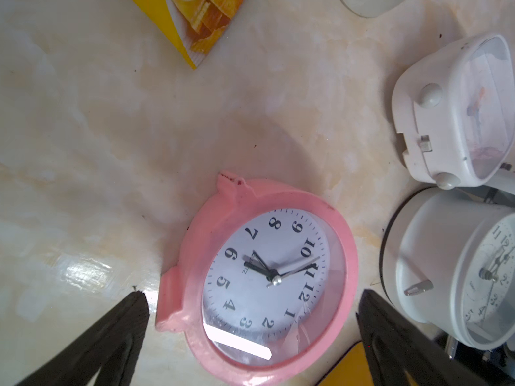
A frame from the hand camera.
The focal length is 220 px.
> Find the left/right offset of the pink clock relative to the tips of the gripper.
5 mm to the right
> What's the camera depth reading for the pink clock?
121 mm
